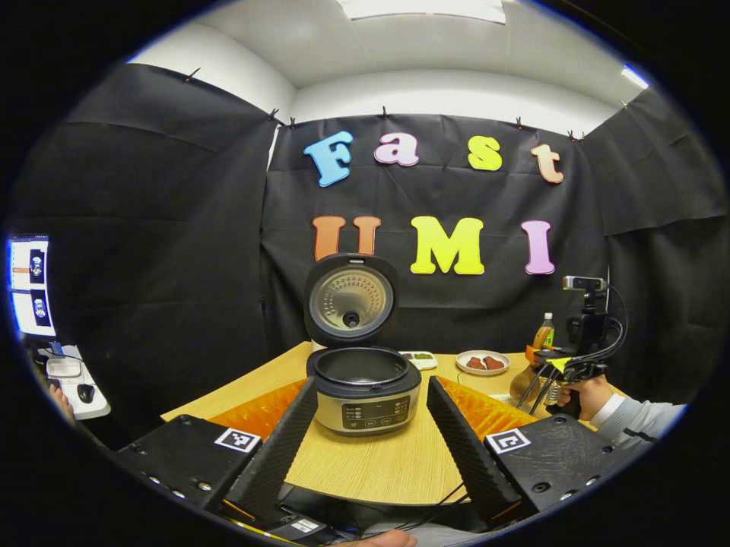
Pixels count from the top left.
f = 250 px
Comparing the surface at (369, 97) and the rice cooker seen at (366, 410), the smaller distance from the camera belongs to the rice cooker seen at (366, 410).
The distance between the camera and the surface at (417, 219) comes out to 1.066 metres.
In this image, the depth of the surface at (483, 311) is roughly 0.998 metres.
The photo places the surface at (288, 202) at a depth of 1.117 metres.
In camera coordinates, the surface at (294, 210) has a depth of 1.116 metres.
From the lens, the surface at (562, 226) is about 0.887 metres away.
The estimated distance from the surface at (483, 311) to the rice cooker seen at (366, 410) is 0.849 metres.
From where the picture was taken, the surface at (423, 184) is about 1.059 metres away.
